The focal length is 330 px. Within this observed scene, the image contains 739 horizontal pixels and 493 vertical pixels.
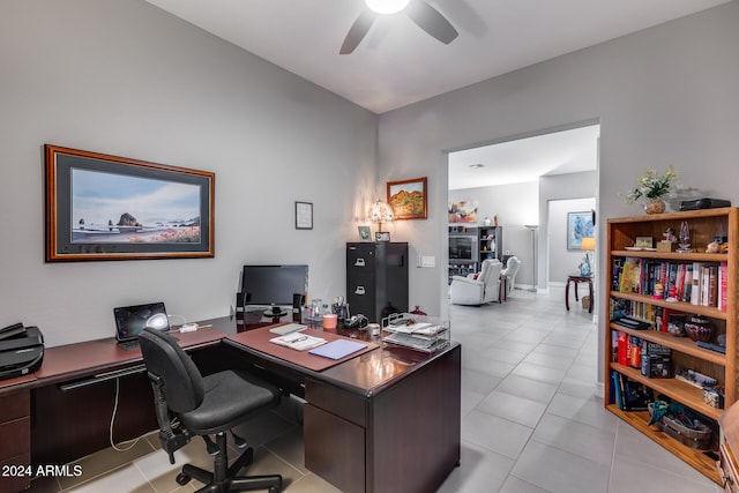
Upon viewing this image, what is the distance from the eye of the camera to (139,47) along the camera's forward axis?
2287mm

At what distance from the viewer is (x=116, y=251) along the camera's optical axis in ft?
7.18

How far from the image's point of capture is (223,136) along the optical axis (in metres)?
2.77

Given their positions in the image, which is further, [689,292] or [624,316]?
[624,316]

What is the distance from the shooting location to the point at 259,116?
3.03m

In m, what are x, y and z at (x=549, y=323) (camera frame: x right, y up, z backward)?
(2.86, -1.23, -5.25)

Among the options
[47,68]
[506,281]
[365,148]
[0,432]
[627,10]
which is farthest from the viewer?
[506,281]

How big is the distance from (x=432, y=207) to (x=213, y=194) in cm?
236

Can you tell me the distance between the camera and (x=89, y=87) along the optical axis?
6.85 feet

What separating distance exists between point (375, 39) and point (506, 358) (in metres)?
3.49

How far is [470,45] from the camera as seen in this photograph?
9.25ft

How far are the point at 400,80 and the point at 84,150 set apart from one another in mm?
2746

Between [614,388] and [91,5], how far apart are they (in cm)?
464

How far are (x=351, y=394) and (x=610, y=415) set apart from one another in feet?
7.78

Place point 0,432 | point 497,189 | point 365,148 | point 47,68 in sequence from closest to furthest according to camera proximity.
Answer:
point 0,432 < point 47,68 < point 365,148 < point 497,189

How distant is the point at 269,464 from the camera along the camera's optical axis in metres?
1.99

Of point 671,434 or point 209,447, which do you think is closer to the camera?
point 209,447

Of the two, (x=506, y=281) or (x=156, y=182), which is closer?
(x=156, y=182)

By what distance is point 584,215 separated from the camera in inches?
347

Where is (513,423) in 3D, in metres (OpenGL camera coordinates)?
(1.07, -1.31, -2.44)

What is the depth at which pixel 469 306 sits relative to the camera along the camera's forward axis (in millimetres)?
6738

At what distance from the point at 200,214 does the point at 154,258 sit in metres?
0.47

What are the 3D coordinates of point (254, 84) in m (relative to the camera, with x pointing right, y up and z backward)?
(-1.05, 1.47, -2.99)
